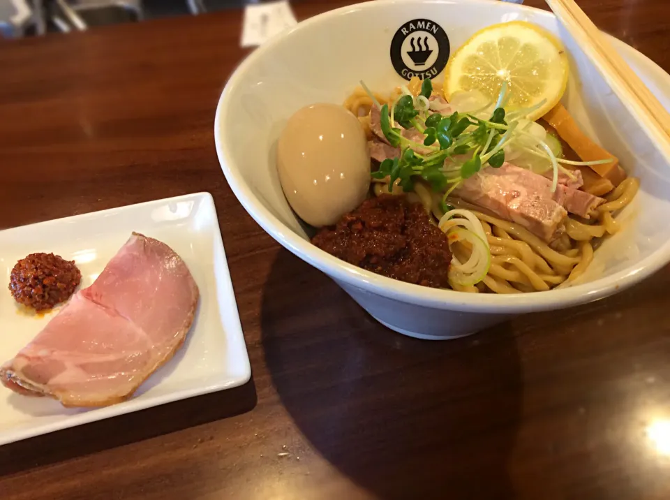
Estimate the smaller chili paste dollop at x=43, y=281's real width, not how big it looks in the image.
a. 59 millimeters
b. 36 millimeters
b. 36 millimeters
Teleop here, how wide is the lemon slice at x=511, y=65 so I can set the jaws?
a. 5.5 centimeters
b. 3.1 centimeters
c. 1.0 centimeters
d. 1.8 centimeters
a. 5.5 centimeters
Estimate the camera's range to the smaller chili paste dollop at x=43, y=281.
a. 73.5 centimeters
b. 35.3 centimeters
b. 35.3 centimeters
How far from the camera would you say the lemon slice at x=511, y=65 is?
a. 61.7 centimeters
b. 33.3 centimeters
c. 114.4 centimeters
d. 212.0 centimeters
b. 33.3 centimeters
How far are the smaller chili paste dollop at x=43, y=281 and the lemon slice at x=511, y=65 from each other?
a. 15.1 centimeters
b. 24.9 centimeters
b. 24.9 centimeters
